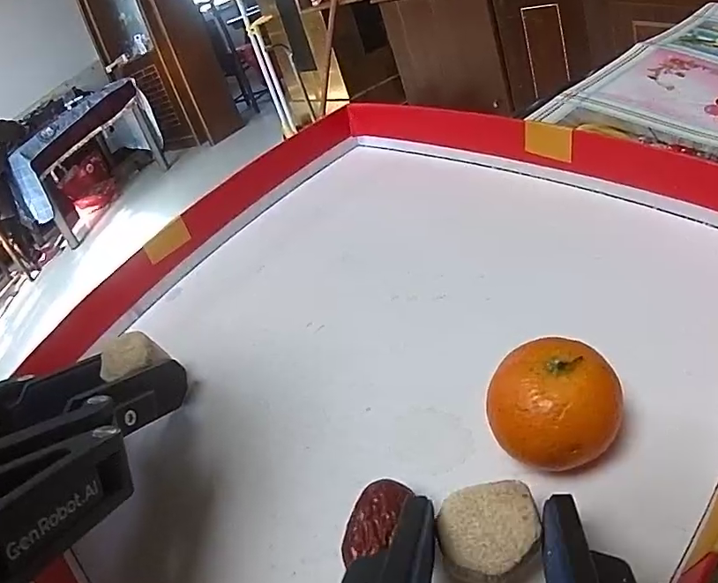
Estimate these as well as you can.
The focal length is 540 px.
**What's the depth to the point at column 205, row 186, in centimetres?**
287.6 cm

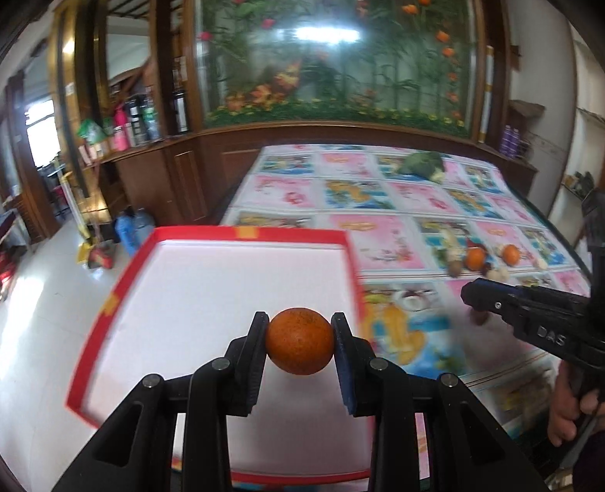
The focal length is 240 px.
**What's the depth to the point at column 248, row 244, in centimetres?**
30.0 cm

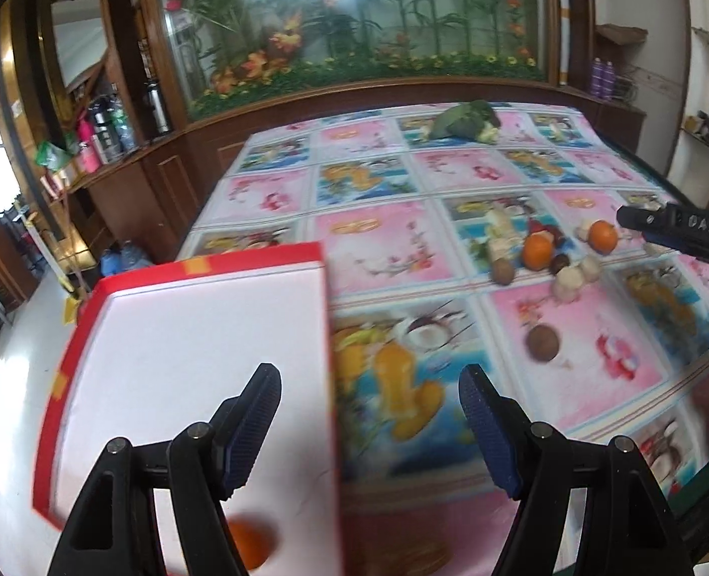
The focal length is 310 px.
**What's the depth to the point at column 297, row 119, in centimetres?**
115.3 cm

